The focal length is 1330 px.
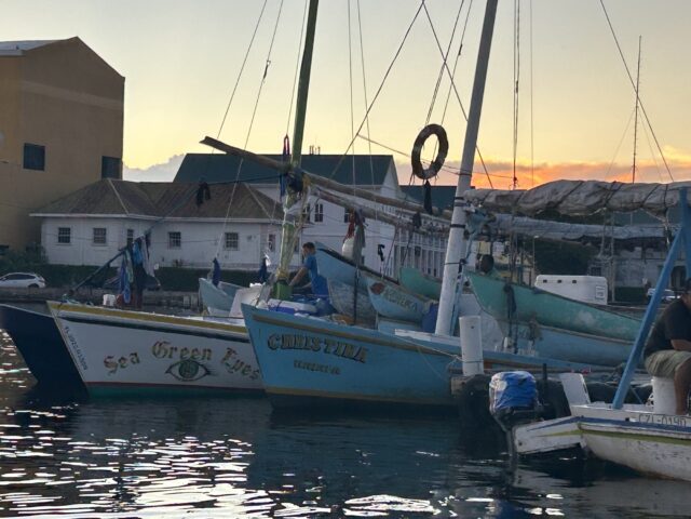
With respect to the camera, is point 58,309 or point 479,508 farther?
point 58,309

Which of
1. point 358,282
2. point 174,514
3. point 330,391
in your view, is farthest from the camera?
point 358,282

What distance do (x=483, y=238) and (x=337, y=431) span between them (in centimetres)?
848

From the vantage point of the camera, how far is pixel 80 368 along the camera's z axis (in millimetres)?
23078

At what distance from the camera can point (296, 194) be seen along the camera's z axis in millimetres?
25781

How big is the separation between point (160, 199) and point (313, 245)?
5230 cm

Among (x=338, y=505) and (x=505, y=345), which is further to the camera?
(x=505, y=345)

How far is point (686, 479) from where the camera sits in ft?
47.7

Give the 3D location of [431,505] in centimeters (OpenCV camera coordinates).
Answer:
(88, 250, 1352)

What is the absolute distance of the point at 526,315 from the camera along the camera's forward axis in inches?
897

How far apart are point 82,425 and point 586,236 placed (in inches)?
434

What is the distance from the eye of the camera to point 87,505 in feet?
42.7

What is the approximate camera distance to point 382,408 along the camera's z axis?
2109cm

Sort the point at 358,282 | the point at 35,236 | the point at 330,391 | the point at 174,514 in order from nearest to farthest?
the point at 174,514 < the point at 330,391 < the point at 358,282 < the point at 35,236

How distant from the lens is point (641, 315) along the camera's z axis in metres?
25.9

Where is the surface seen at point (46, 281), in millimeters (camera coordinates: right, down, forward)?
(-16148, 1197, 71688)

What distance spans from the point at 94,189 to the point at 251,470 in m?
62.4

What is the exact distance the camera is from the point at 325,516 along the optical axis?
42.1 feet

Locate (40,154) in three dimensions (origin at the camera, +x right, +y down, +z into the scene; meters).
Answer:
(-17.66, -6.10, 76.75)

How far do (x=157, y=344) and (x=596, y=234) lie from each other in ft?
29.1

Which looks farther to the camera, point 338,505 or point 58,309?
point 58,309

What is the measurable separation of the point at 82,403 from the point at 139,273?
3847mm

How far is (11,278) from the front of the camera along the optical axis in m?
69.2
